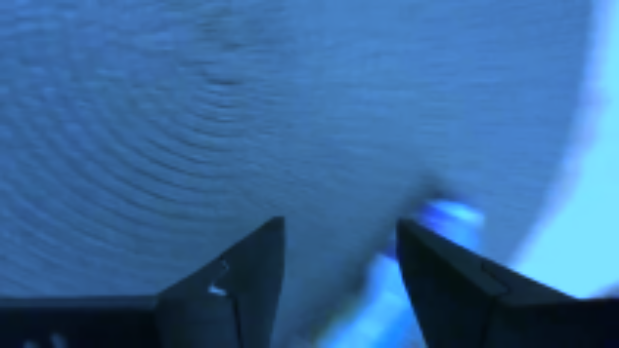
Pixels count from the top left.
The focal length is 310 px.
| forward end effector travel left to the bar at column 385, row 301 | 2.8 cm |
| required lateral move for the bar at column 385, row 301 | right |
